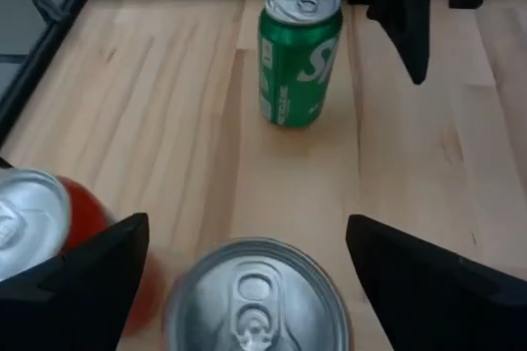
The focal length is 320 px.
How far does the hand have to reach forward to get level with the green can at (301, 16)? A rough figure will do.
Answer: 6 in
what's the in-plane offset to the green can at (301, 16) from the tool tip's line
A rough figure will do.
Answer: right: 2 in; up: 3 in
